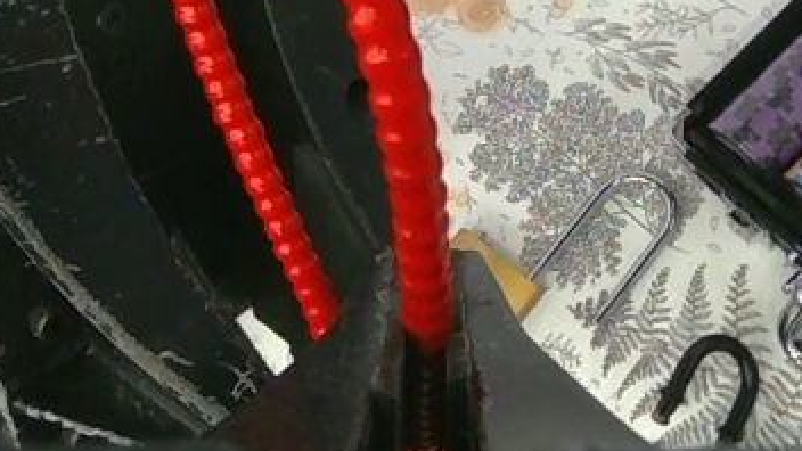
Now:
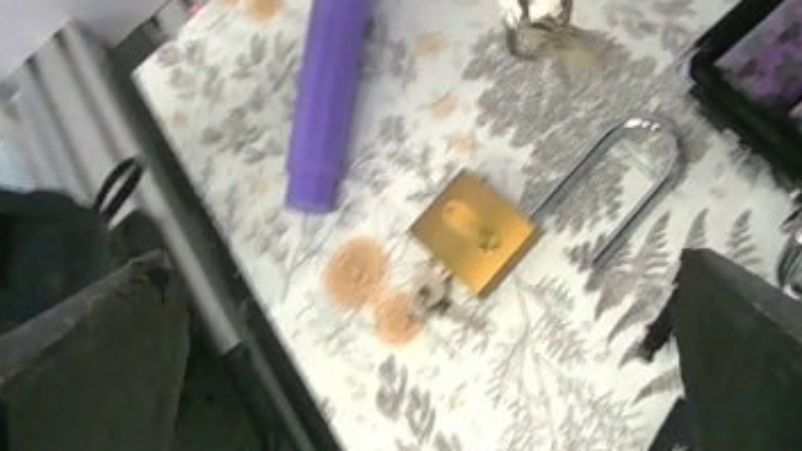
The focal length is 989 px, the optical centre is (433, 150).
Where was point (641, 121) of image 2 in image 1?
[634, 178]
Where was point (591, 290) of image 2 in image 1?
[597, 346]
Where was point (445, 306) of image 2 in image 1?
hidden
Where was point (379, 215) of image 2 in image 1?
hidden
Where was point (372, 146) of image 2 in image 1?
hidden
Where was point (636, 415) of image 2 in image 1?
out of view
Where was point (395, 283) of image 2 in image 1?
hidden
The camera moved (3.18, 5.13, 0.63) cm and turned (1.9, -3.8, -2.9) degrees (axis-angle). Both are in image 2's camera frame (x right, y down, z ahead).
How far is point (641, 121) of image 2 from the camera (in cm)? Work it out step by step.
In image 1: (634, 178)
Lens distortion: small
Corrected for the turn = (634, 178) rotated by (-1.9, 3.8, 2.9) degrees = (701, 224)
Shift in y = 224 - 121 = 103 px
Pixels from centre = 224 - 150 = 74 px
Depth = (focal length * move down - pixels from centre * move ahead) / shift = (989 * 5.13 - 74 * 0.63) / 103 = (5073.57 - 46.62) / 103 = 5026.95 / 103 = 48.8 cm
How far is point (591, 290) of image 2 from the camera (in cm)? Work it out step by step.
In image 1: (597, 346)
Lens distortion: small
Corrected for the turn = (597, 346) rotated by (-1.9, 3.8, 2.9) degrees = (655, 393)
Shift in y = 393 - 290 = 103 px
Pixels from centre = 393 - 150 = 243 px
Depth = (focal length * move down - pixels from centre * move ahead) / shift = (989 * 5.13 - 243 * 0.63) / 103 = (5073.57 - 153.09) / 103 = 4920.48 / 103 = 47.8 cm
